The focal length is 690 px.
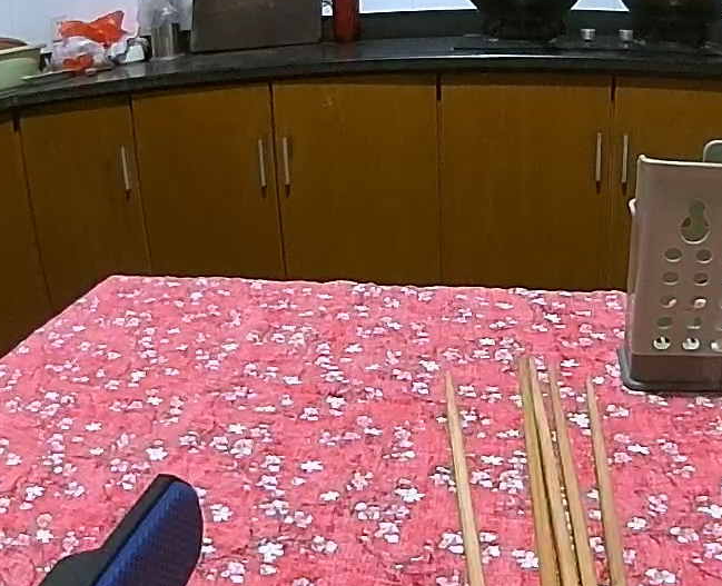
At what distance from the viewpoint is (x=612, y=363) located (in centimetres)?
42.3

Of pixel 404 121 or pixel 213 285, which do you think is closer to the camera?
pixel 213 285

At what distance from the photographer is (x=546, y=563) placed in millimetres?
264

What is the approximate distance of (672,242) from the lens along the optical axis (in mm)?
349

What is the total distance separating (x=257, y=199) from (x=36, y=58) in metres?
1.114

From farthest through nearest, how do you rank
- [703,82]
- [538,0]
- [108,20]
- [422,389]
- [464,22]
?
[108,20], [464,22], [538,0], [703,82], [422,389]

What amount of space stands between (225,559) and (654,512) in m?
0.198

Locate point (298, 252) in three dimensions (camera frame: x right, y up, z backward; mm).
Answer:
(-150, 95, -1636)

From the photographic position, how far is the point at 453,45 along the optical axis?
1.570m

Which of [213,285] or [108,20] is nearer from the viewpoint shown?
[213,285]

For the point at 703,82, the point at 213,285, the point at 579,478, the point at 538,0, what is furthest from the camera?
the point at 538,0

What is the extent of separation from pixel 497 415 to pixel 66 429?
0.261 meters

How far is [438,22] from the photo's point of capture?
1898mm

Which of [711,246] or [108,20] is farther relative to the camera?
[108,20]

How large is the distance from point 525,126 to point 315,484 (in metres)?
1.235

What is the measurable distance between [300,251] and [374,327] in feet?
3.797

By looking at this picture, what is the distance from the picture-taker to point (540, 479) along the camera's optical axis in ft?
1.035

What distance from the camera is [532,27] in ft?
5.040

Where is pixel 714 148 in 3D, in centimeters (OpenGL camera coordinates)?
(21.5, 9.0, -37.6)

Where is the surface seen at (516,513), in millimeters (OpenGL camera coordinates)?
(69, -103, -301)

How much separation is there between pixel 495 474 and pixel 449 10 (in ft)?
5.938

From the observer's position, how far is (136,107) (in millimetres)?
1577

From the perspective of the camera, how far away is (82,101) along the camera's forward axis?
160.1 cm
